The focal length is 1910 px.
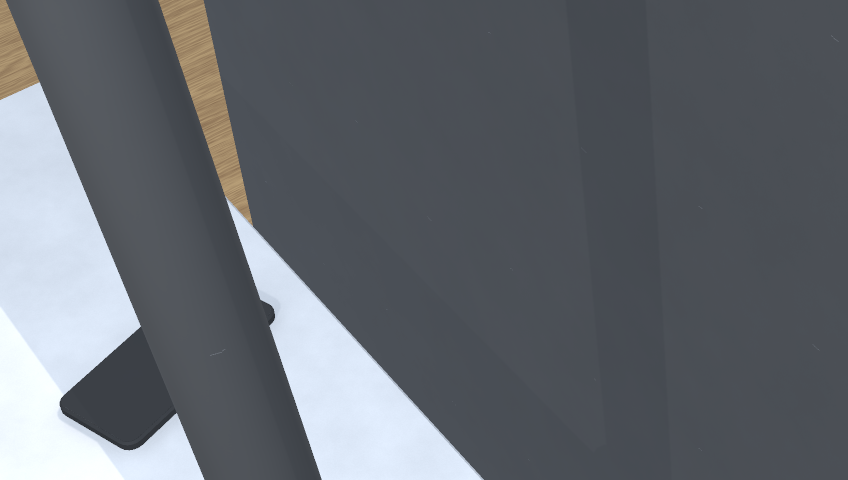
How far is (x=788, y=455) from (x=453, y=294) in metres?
0.40

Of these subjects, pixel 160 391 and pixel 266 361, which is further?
pixel 160 391

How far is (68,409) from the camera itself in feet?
4.17

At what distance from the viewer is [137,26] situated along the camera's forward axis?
1.963 feet

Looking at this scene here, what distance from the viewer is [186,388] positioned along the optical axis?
28.11 inches

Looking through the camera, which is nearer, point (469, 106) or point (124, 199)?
point (124, 199)

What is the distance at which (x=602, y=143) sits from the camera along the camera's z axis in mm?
1093

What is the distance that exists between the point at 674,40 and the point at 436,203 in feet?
1.35

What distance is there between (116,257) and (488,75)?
21.48 inches

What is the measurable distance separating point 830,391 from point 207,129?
1.88 meters

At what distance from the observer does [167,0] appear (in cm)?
302.3

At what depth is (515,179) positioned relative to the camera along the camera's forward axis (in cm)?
122.1

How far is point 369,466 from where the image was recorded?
1.22m

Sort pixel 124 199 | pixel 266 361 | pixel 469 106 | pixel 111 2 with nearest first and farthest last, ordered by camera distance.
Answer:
pixel 111 2 → pixel 124 199 → pixel 266 361 → pixel 469 106

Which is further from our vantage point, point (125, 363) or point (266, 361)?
point (125, 363)

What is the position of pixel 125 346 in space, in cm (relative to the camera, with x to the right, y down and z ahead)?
(-20.4, 7.3, 130.9)

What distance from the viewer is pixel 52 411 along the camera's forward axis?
4.209ft

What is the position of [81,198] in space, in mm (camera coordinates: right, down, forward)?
(-257, -31, 1438)

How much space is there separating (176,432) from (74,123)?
0.66 metres

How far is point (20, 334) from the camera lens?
1339mm

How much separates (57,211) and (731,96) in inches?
25.39

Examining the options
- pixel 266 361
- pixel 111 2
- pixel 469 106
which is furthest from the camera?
pixel 469 106

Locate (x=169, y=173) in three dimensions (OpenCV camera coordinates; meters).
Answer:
(-0.085, -0.022, 0.638)
